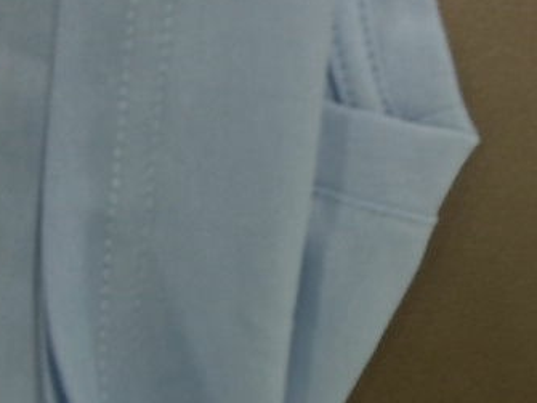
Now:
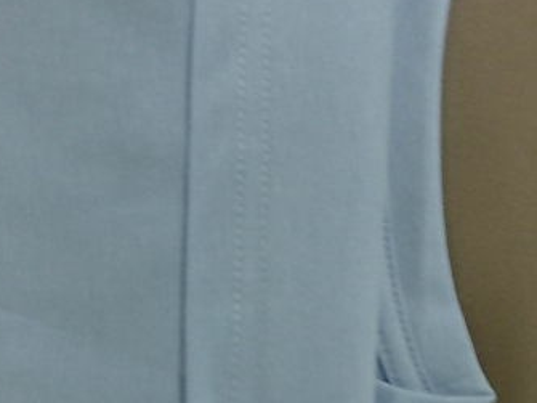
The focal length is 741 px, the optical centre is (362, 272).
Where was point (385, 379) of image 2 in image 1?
[337, 100]
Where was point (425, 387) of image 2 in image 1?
[389, 115]
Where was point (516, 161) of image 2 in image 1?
out of view
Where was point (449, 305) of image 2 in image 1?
[426, 11]
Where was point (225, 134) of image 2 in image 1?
out of view
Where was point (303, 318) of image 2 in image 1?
out of view
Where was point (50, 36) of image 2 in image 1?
out of view
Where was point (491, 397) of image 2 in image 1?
[473, 138]
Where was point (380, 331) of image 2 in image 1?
[333, 34]
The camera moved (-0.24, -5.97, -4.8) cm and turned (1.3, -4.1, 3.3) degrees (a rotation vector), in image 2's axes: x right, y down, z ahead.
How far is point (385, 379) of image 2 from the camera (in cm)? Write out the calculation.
Match in image 1: (337, 100)
Lens distortion: small
With the camera's turn undone = (337, 100) rotated by (-1.3, 4.1, -3.3) degrees = (381, 118)
Disparity in y = 118 - 379 = -261 px
Pixels from centre = 118 - 272 = -154 px
Depth = (focal length × move down - pixels from centre × move ahead) / disparity = (741 × (-5.97) - (-154) × (-4.8)) / (-261) = (-4423.77 - 739.2) / (-261) = -5162.97 / (-261) = 19.8 cm
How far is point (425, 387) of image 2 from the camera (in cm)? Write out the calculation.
Match in image 1: (389, 115)
Lens distortion: small
With the camera's turn undone = (389, 115) rotated by (-1.3, 4.1, -3.3) degrees = (433, 129)
Disparity in y = 129 - 387 = -258 px
Pixels from centre = 129 - 272 = -143 px
Depth = (focal length × move down - pixels from centre × move ahead) / disparity = (741 × (-5.97) - (-143) × (-4.8)) / (-258) = (-4423.77 - 686.4) / (-258) = -5110.17 / (-258) = 19.8 cm
